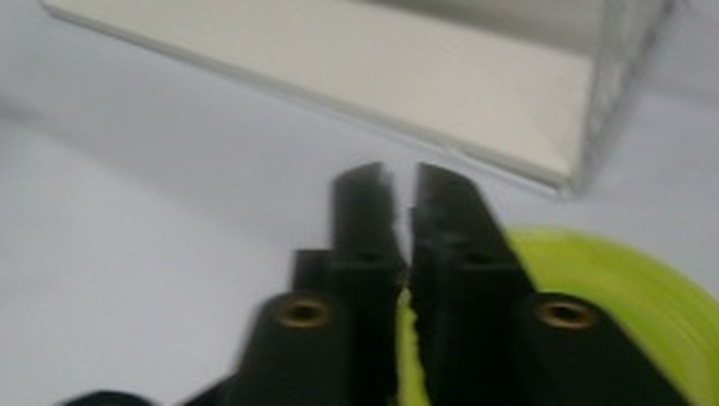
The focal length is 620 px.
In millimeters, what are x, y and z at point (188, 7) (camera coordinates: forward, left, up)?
(395, 111, 128)

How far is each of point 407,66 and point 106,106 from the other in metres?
0.18

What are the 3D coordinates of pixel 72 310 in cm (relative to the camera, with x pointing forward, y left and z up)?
(28.1, 13.3, -5.0)

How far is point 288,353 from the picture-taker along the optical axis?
6.3 cm

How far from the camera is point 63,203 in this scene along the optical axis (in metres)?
0.32

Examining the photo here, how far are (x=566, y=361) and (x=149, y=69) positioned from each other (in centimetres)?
37.0

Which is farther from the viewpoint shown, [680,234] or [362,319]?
[680,234]

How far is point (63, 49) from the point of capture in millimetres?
414

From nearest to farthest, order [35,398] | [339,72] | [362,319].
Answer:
[362,319] → [35,398] → [339,72]

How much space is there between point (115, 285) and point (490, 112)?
195 millimetres

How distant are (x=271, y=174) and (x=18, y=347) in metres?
0.14

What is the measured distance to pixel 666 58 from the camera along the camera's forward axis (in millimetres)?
317

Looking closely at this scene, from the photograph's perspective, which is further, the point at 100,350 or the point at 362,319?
the point at 100,350

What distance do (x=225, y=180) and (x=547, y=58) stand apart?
0.570 feet

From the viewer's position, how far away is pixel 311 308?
0.07 meters

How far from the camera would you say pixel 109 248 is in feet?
0.98

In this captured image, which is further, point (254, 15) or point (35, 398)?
point (254, 15)

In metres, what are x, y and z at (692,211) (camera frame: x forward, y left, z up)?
(0.262, -0.138, -0.003)

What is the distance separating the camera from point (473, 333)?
7.5cm

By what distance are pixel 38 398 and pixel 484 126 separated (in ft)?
0.75

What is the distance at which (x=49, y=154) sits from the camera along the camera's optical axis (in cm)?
35.0

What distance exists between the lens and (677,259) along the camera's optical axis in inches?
9.86

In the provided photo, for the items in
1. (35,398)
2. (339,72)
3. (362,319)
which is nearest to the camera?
(362,319)
